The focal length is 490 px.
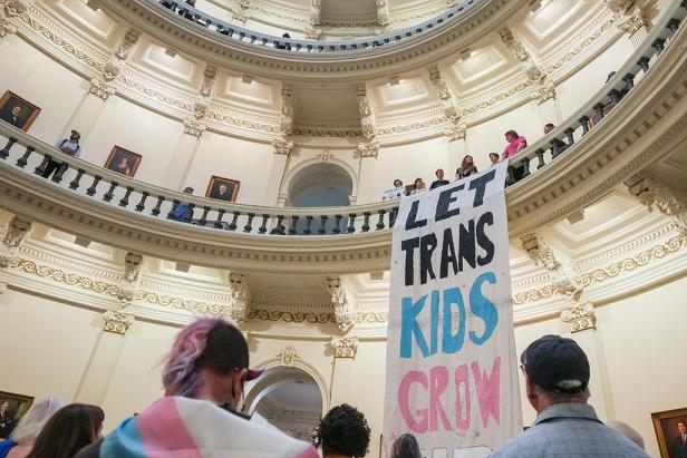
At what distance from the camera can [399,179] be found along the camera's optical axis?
12193 millimetres

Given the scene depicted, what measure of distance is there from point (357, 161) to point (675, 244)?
26.4 feet

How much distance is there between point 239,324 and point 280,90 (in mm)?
6463

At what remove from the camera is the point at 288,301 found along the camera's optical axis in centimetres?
1122

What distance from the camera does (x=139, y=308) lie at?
10.6m

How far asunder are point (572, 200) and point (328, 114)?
27.4 feet

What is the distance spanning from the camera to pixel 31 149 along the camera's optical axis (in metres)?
9.54

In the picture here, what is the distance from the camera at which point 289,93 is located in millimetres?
13293

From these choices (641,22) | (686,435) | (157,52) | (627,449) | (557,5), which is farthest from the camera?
(157,52)

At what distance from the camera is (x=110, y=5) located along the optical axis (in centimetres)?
1178

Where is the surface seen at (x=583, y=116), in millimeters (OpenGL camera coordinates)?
(3829, 1793, -7265)

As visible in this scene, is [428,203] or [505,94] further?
[505,94]

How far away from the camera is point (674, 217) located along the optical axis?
643cm

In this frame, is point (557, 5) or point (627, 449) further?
point (557, 5)

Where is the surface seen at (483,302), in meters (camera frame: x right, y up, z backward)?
(1.60, -0.82, -5.47)

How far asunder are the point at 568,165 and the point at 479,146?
184 inches

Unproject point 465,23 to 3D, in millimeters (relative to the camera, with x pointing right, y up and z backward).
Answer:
(3047, 5107, -11449)

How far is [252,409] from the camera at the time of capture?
38.2 feet

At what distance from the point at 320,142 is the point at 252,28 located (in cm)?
513

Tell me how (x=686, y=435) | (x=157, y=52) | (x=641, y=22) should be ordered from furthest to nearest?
1. (x=157, y=52)
2. (x=641, y=22)
3. (x=686, y=435)

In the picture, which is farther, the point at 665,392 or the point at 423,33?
the point at 423,33

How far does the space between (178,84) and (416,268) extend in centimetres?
949

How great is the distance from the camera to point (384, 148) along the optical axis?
12988 mm
